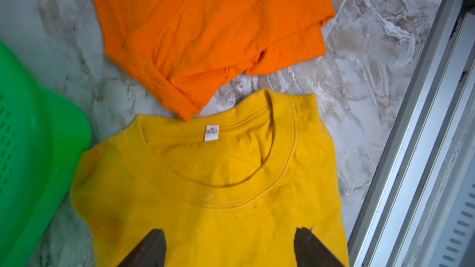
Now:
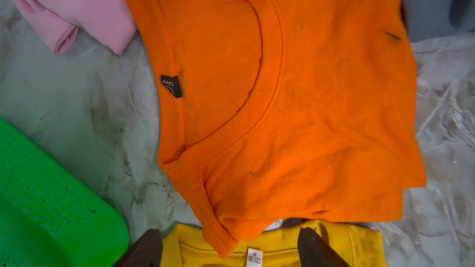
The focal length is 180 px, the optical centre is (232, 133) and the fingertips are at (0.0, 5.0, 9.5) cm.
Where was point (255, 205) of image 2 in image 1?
[200, 62]
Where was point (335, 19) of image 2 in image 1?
out of view
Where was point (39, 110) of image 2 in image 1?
out of view
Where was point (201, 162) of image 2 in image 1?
[147, 47]
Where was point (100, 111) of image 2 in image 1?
[49, 10]
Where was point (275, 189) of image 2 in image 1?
[214, 45]
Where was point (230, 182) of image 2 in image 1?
[176, 55]
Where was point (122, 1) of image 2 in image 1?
out of view
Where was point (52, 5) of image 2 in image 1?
out of view
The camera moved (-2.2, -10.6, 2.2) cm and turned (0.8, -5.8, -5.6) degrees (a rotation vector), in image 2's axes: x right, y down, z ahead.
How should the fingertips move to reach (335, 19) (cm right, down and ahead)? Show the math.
In image 1: out of view, so can't triangulate
Estimated depth ≈ 13.9 cm
Right of the camera ≈ 8.0 cm
Down from the camera ≈ -8.3 cm
From the fingertips = (right, down, depth) - fingertips = (8.0, -8.3, 13.9) - (0.0, 5.0, 9.5) = (8.0, -13.3, 4.4) cm
If I closed now, would that point be between the fingertips? no
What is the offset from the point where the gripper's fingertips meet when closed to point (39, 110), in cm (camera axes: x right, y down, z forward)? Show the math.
In image 1: out of view, so can't triangulate
Estimated depth ≈ 17.5 cm
Right of the camera = (x - centre x) × depth / focal length = (39 - 232) × 17.5 / 180 = -18.8 cm
Down from the camera = (y - centre y) × depth / focal length = (110 - 133) × 17.5 / 180 = -2.2 cm
From the fingertips = (right, down, depth) - fingertips = (-18.8, -2.2, 17.5) - (0.0, 5.0, 9.5) = (-18.8, -7.2, 8.0) cm
If I closed now, would that point be between the fingertips? no
